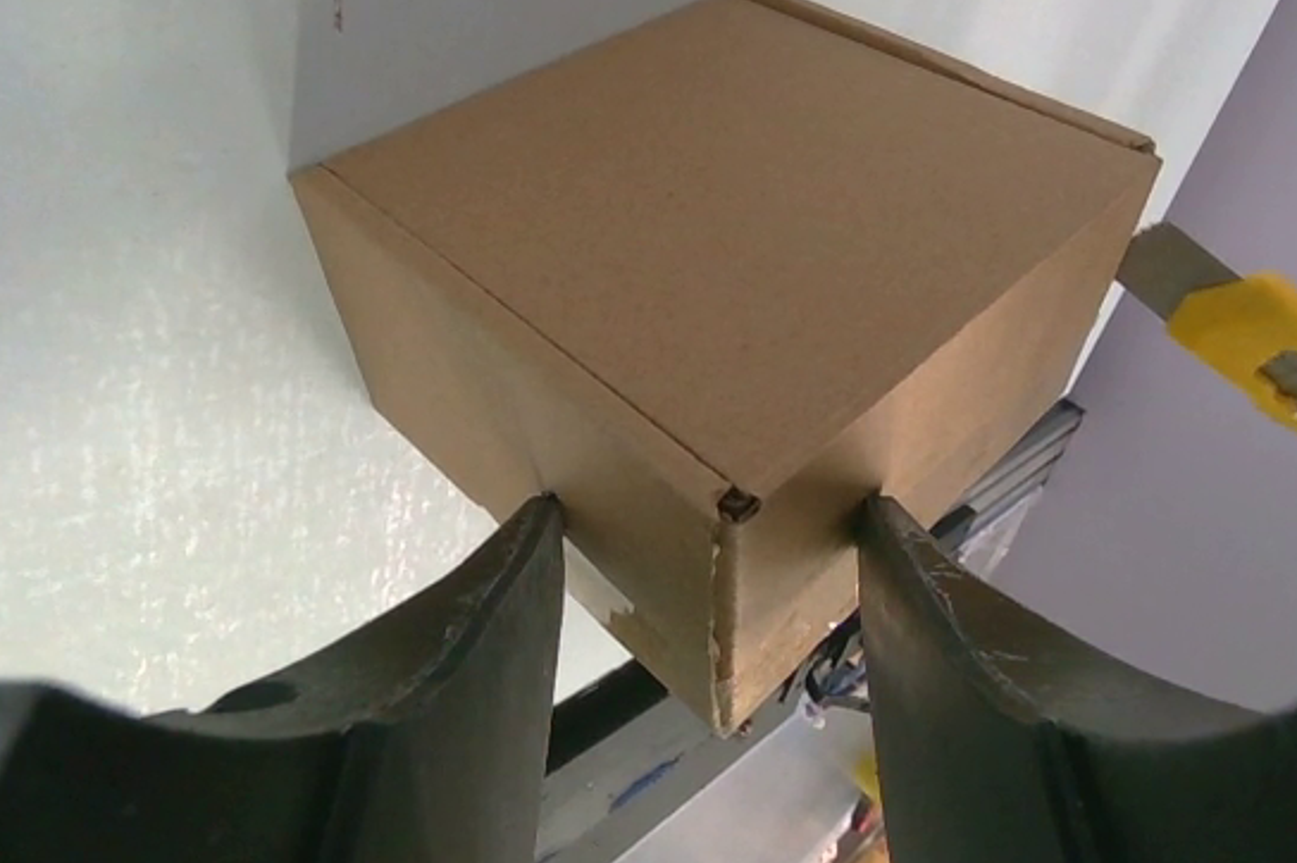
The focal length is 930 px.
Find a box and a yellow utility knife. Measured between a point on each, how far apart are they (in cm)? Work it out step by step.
Box: at (752, 265), depth ≈ 13.7 cm
Yellow utility knife: at (1255, 327), depth ≈ 16.6 cm
Offset in the image plane ≈ 9.2 cm
Depth offset = 16.6 - 13.7 = 2.9 cm
Distance = sqrt(offset in the image plane^2 + depth offset^2) = sqrt(9.2^2 + 2.9^2) = 9.6 cm
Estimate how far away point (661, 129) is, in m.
0.164
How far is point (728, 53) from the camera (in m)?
0.185
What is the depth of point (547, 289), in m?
0.133
